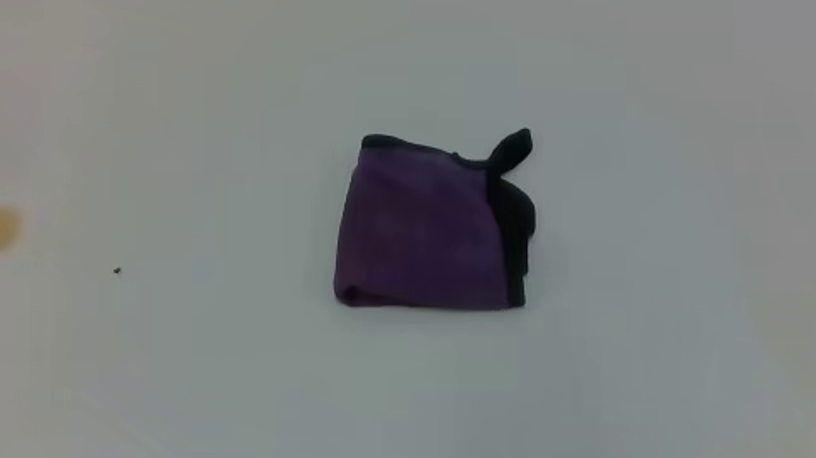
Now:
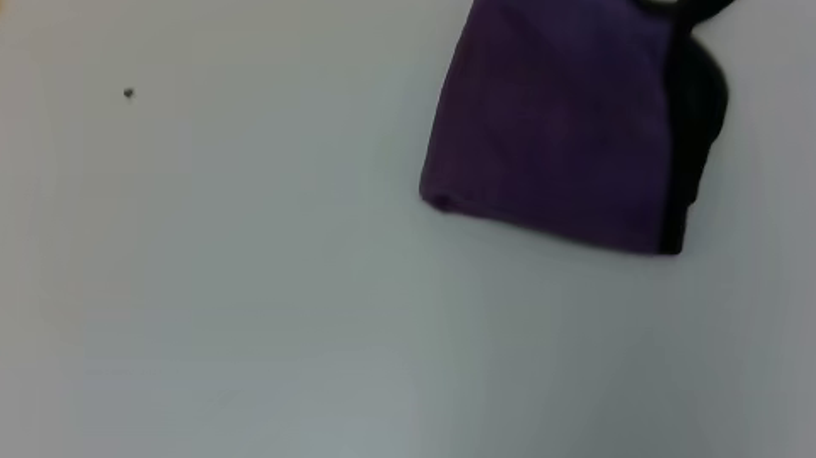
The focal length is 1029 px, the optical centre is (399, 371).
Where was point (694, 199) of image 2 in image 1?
[526, 272]
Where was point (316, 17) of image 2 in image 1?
[243, 208]
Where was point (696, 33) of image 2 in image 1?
[503, 177]
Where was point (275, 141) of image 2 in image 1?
[225, 282]
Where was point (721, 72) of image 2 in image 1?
[527, 197]
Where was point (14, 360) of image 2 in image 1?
[46, 449]
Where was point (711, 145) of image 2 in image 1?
[529, 239]
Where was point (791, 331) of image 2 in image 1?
[616, 340]
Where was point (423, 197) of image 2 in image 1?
[338, 297]
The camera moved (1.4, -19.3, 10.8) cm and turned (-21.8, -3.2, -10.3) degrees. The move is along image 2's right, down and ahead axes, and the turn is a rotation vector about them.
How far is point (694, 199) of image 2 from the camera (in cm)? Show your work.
Match in image 1: (526, 272)
Lens distortion: small
Without the rotation = (526, 272) rotated by (21.8, 3.2, 10.3) degrees = (659, -126)
Parallax in y = -126 − 199 = -325 px
Pixels from centre = -126 − 371 = -497 px
Depth = (focal length × move down − pixels from centre × move ahead) ÷ parallax = (1029 × (-19.3) − (-497) × 10.8) ÷ (-325) = (-19859.7 − (-5367.6)) ÷ (-325) = -14492.1 ÷ (-325) = 44.6 cm
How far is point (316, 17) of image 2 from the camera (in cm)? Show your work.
Match in image 1: (243, 208)
Lens distortion: small
Without the rotation = (243, 208) rotated by (21.8, 3.2, 10.3) degrees = (358, -263)
Parallax in y = -263 − 17 = -280 px
Pixels from centre = -263 − 371 = -634 px
Depth = (focal length × move down − pixels from centre × move ahead) ÷ parallax = (1029 × (-19.3) − (-634) × 10.8) ÷ (-280) = (-19859.7 − (-6847.2)) ÷ (-280) = -13012.5 ÷ (-280) = 46.5 cm
